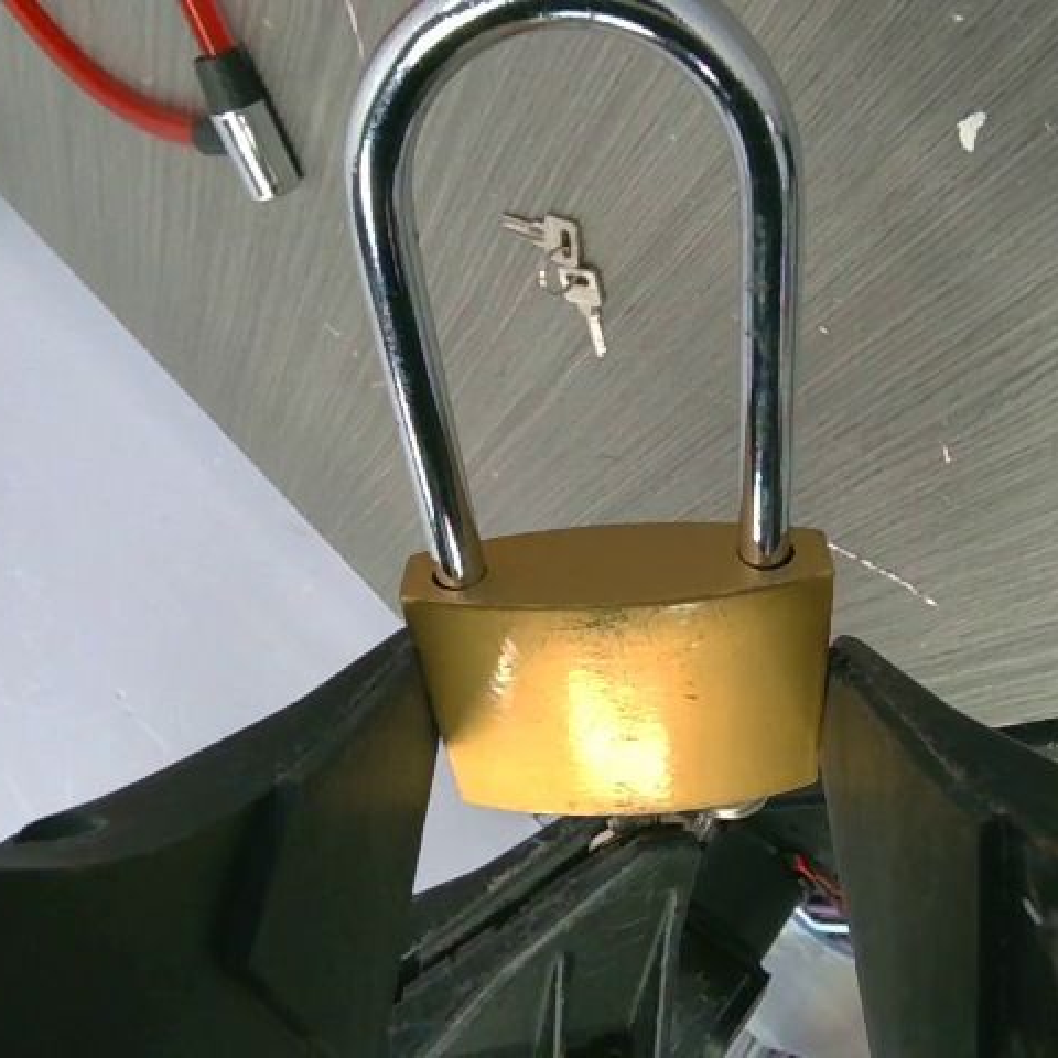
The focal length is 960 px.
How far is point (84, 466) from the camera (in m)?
0.745
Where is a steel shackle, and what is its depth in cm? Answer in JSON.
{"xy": [406, 89], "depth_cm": 8.9}
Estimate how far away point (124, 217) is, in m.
0.578
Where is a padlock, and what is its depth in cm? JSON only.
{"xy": [620, 640], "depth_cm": 12.8}
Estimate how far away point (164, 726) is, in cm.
71.9
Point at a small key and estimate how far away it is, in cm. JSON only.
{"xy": [549, 232], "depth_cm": 36.0}
